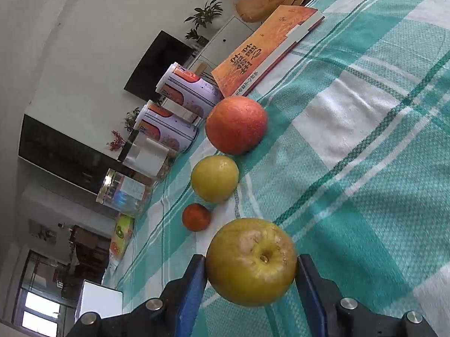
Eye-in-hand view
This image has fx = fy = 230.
A gripper closing on the small red fruit at pixel <195, 214> needs an opening of about 3 centimetres.
A straight line from the small red fruit at pixel <195, 214> to the orange book at pixel <288, 24> would be 31 centimetres long.
